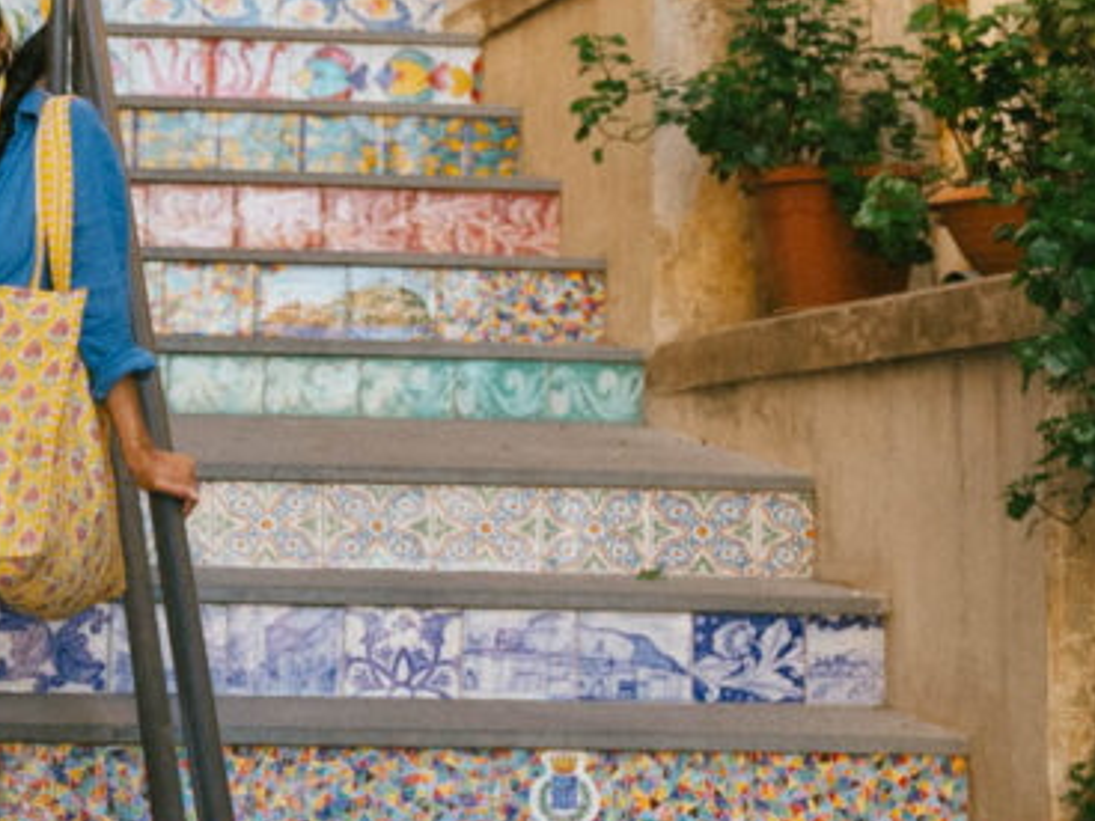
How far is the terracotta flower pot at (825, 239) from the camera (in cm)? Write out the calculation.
Edge pixels: (811, 166), (836, 305)
True size ≈ 26.5 cm
Size in pixels = √((836 - 811)² + (305 - 166)²) = 141 px
Focal length ≈ 3090 px
Depth = focal length · true size / size in pixels = 3090 · 26.5 / 141 = 580.7 cm
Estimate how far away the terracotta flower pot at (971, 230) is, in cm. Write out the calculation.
Edge pixels: (932, 217), (1026, 217)
True size ≈ 15.5 cm
Size in pixels = 1026 - 932 = 94 px
Depth = focal length · true size / size in pixels = 3090 · 15.5 / 94 = 509.5 cm
